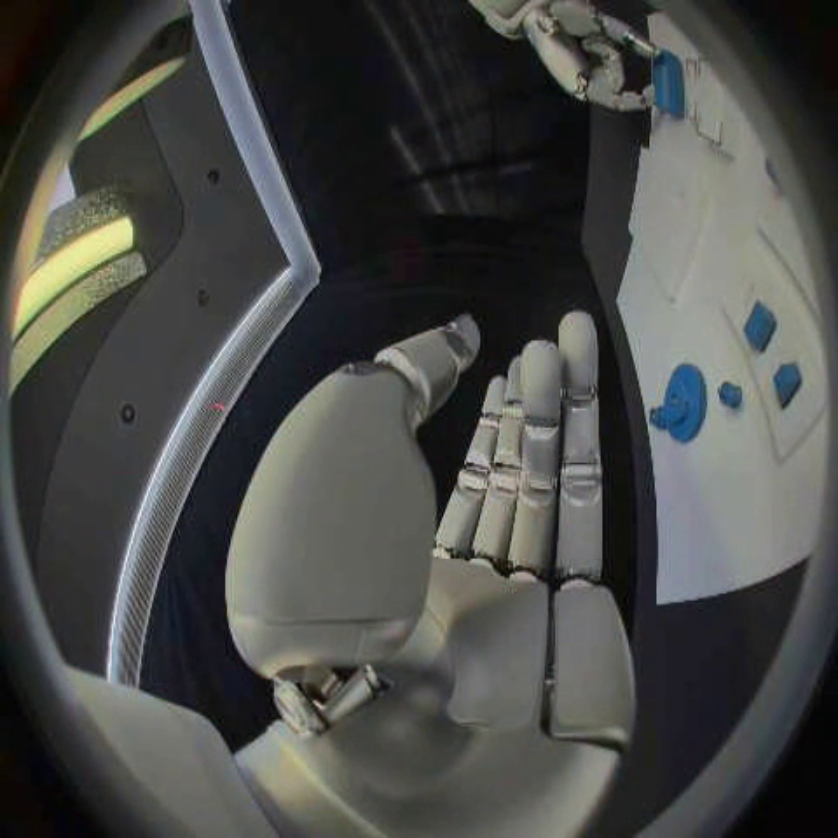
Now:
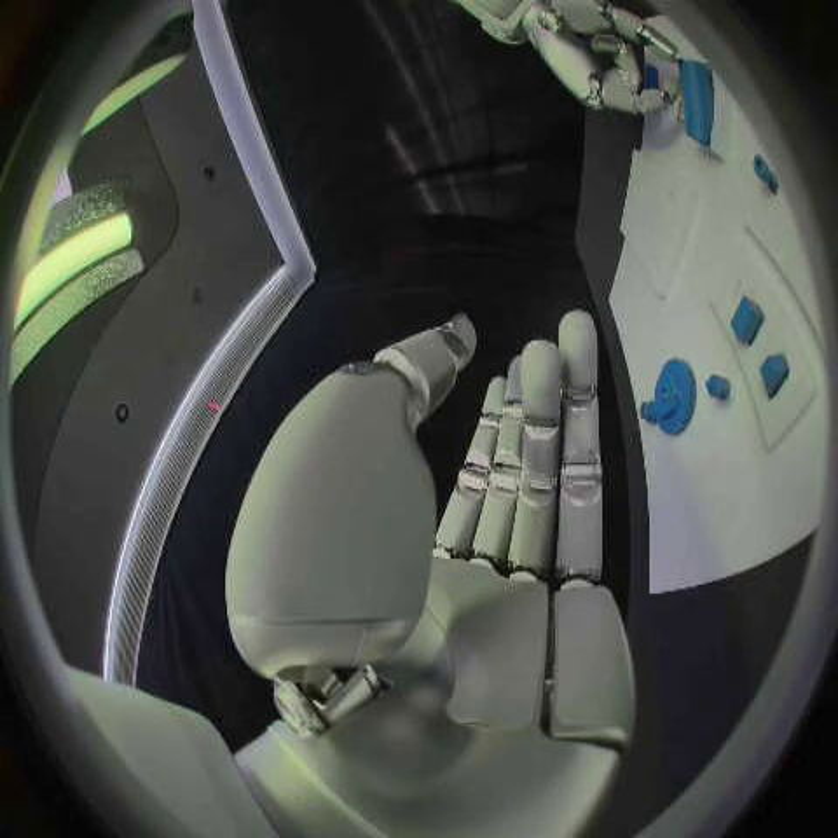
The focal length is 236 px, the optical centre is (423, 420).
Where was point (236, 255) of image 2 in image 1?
[241, 257]
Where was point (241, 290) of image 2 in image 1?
[246, 291]
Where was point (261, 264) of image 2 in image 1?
[265, 265]
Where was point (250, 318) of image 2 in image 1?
[255, 319]
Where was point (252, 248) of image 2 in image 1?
[256, 250]
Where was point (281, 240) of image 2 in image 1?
[286, 241]
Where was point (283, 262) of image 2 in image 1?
[288, 263]
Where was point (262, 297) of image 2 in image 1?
[267, 298]
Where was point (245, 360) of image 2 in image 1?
[250, 361]
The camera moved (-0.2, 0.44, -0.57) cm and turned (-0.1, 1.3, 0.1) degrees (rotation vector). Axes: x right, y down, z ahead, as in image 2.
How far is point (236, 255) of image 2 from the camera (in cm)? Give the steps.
Match in image 1: (241, 257)
Lens distortion: too large to triangulate
Estimated depth ≈ 97.7 cm
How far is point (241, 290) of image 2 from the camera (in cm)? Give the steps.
Match in image 1: (246, 291)
Lens distortion: too large to triangulate
Estimated depth ≈ 103.1 cm
